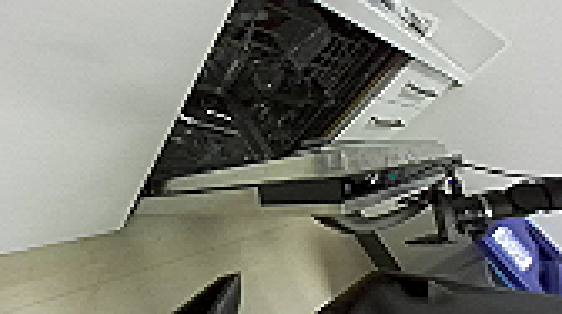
For this image, determine the depth of the door at x=336, y=162. I need it in millimetres. Just the number. Answer: 381
Does the spot at pixel x=1, y=238 lie farther from the camera than the spot at pixel x=252, y=272? Reply YES or NO. Answer: NO
So how far away from us is the spot at pixel x=71, y=278 in this picture in millimetres? Just the number. Answer: 802
